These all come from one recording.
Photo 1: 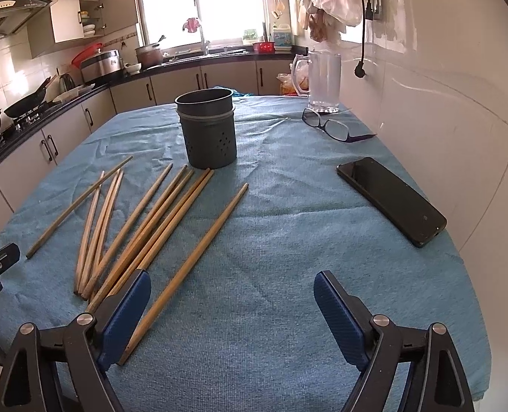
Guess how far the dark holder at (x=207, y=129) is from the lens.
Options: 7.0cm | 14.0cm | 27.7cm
27.7cm
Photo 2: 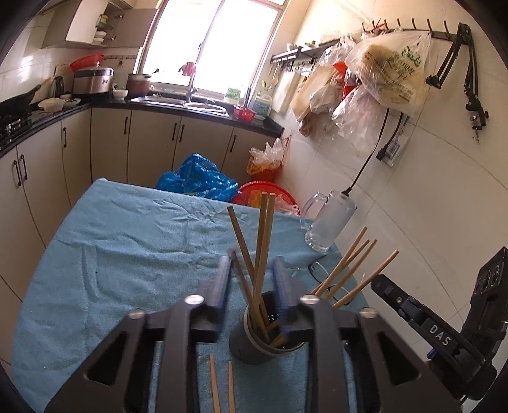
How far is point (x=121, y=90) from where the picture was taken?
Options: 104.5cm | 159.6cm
104.5cm
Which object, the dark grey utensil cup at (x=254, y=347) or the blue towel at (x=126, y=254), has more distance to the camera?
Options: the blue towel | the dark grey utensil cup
the blue towel
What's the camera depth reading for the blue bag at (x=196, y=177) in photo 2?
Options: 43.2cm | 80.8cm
80.8cm
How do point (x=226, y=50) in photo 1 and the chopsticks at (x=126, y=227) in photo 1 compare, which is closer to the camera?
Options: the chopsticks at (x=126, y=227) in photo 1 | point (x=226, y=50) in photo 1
the chopsticks at (x=126, y=227) in photo 1
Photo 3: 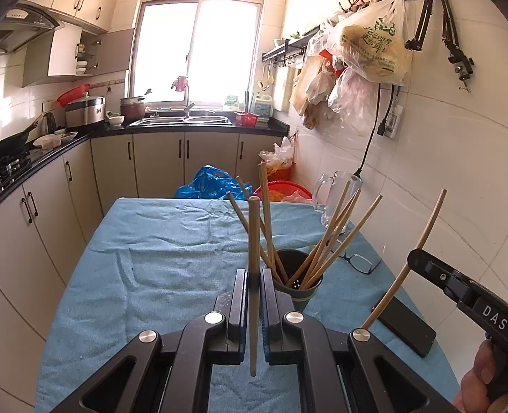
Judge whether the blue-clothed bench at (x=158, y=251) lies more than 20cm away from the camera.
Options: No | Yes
Yes
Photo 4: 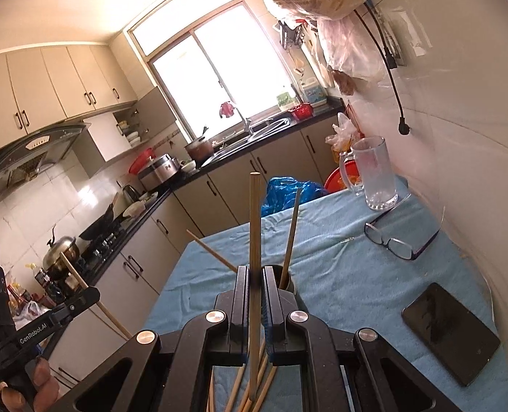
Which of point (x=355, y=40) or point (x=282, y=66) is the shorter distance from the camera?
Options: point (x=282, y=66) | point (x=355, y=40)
point (x=355, y=40)
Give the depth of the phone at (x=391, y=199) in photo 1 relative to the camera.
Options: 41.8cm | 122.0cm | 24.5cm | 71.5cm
24.5cm
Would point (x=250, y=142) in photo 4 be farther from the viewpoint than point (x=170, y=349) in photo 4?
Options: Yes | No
Yes
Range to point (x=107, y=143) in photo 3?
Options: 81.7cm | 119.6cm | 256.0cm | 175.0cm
119.6cm
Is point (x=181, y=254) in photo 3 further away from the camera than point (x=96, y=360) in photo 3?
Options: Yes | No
Yes
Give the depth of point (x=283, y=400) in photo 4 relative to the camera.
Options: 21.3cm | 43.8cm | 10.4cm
21.3cm
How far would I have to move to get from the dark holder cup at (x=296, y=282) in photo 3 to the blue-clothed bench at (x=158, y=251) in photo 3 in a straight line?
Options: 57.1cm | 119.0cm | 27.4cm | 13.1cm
27.4cm
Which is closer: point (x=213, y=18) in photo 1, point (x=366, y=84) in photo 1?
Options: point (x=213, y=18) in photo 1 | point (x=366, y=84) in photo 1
point (x=366, y=84) in photo 1
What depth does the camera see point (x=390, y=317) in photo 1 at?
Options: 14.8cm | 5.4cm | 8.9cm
14.8cm
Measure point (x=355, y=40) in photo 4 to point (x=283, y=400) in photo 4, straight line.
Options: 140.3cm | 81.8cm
81.8cm
